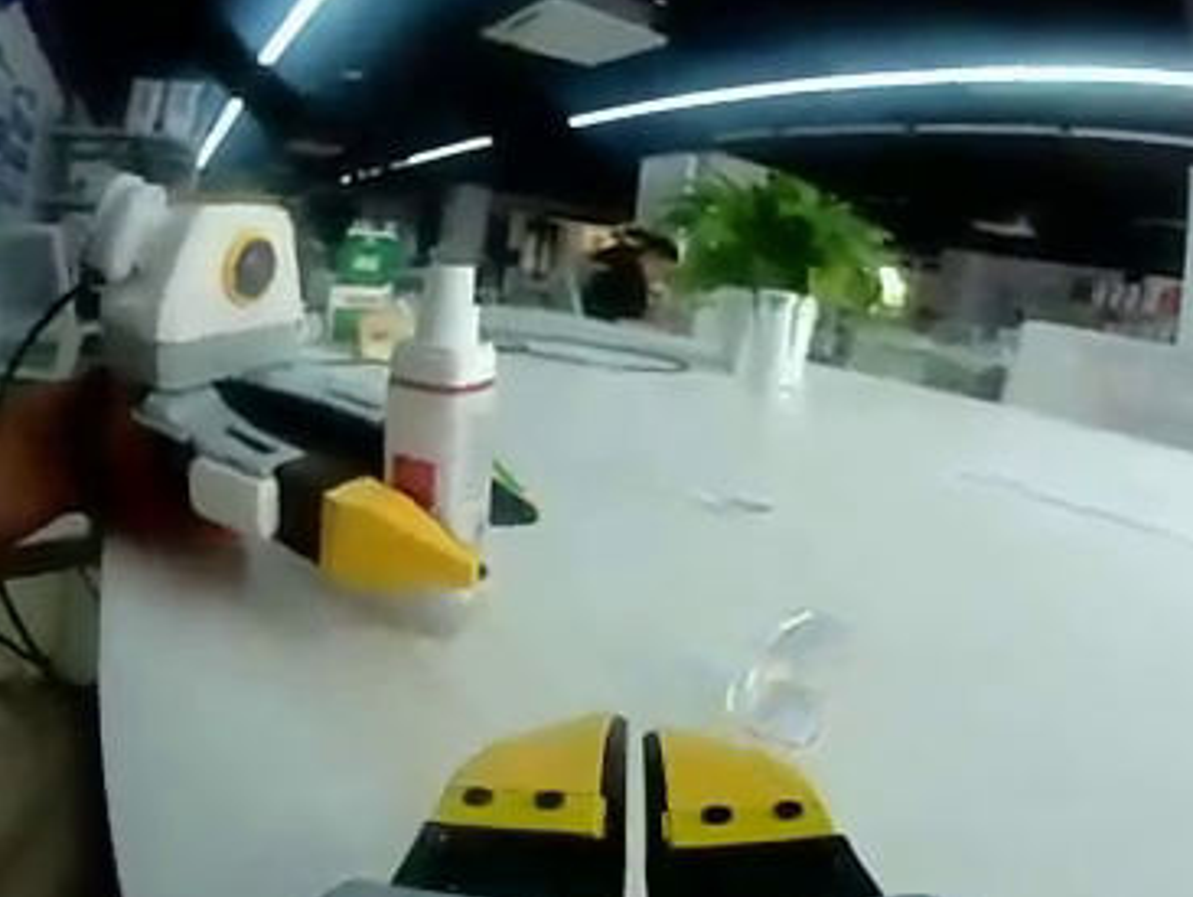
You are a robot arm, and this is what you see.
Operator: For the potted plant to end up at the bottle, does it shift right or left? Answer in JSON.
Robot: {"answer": "left"}
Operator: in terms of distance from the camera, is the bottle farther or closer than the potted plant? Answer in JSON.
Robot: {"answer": "closer"}
